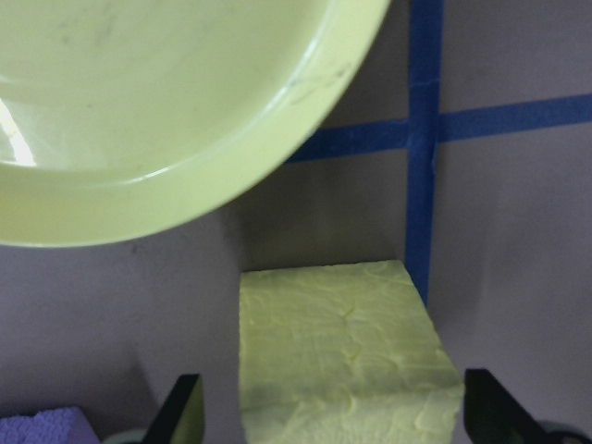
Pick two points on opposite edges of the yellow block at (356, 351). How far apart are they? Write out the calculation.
Physical span ~ 6.1 cm
Edges: (240, 351), (445, 351)
Span in pixels = 445 - 240 = 205 px
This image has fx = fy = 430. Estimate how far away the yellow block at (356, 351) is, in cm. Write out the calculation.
Depth = focal length * physical span / span in pixels = 430 * 6.1 / 205 = 12.8 cm
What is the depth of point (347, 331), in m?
0.133
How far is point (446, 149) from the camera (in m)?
0.147
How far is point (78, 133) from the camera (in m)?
0.126
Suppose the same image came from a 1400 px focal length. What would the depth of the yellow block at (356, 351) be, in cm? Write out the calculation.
Depth = focal length * physical span / span in pixels = 1400 * 6.1 / 205 = 41.7 cm
